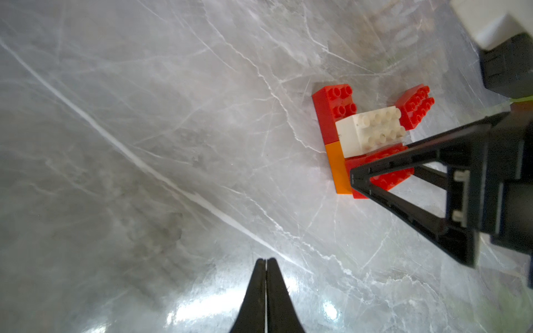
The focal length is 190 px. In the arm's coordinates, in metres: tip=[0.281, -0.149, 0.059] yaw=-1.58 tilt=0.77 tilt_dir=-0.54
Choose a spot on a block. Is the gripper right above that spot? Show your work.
Block: pixel (369, 131)
Spot straight below the gripper: (236, 248)
Error right in the image ≈ 0.102 m
Error up in the image ≈ 0.087 m
Image right, in the arm's axes = (cos(yaw), sin(yaw)) = (cos(-1.58), sin(-1.58)) = (-0.009, -1.000)
Image up, in the arm's axes = (-sin(yaw), cos(yaw)) = (1.000, -0.009)
Move = error right · image right + error up · image up = 0.102 · (-0.009, -1.000) + 0.087 · (1.000, -0.009) = (0.086, -0.103) m
New position = tip + move = (0.281, -0.149) + (0.086, -0.103) = (0.367, -0.252) m
Distance to move = √(0.086² + (-0.103)²) = 0.134 m
Lined up (within 0.02 m)? 0.134 ≥ 0.02, so no
